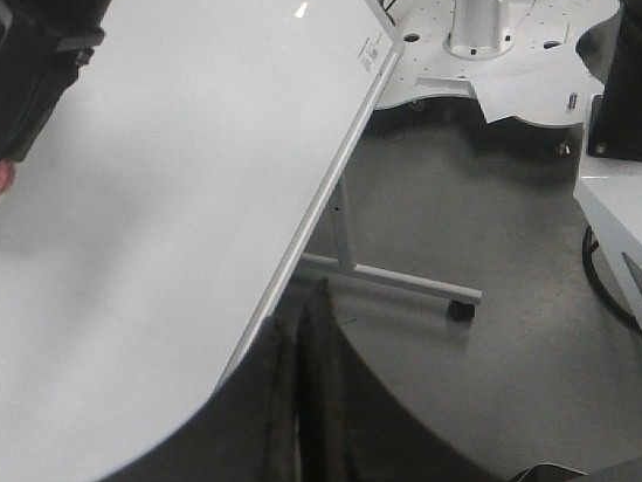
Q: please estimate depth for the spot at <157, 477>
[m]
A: 0.06 metres
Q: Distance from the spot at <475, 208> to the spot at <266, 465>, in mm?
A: 1568 millimetres
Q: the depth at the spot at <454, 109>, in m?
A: 1.85 metres
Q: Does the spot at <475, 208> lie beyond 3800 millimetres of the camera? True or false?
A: false
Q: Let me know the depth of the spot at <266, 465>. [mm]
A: 68 millimetres
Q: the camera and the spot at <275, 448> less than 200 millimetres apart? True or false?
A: true
